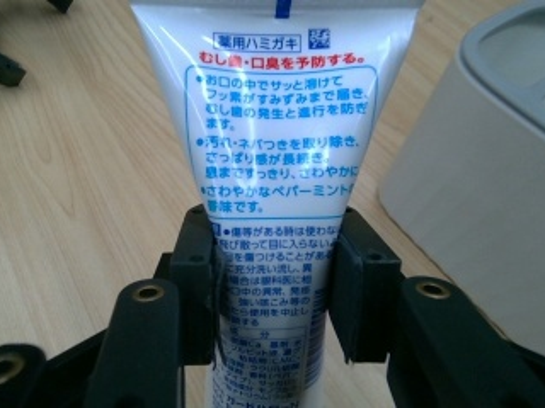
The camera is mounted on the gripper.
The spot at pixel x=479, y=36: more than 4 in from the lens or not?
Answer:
Yes
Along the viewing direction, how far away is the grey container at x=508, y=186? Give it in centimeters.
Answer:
15.9 cm
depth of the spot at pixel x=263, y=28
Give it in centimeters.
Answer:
7.0 cm
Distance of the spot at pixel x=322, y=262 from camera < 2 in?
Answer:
No
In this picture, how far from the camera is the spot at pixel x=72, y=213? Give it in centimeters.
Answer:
22.5 cm
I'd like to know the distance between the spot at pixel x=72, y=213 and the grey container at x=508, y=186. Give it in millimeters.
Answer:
233 mm
